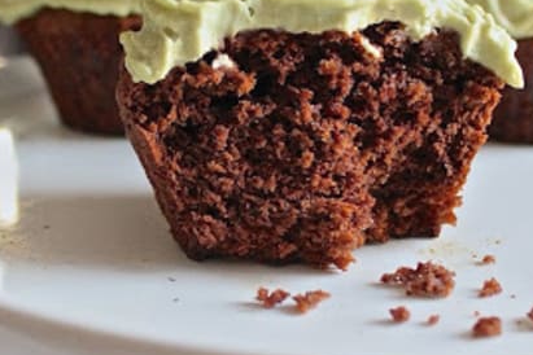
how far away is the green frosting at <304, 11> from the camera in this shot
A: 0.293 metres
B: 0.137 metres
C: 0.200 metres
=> A
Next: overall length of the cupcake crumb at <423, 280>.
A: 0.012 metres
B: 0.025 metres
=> A
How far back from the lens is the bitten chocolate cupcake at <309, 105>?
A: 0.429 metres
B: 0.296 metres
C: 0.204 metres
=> B
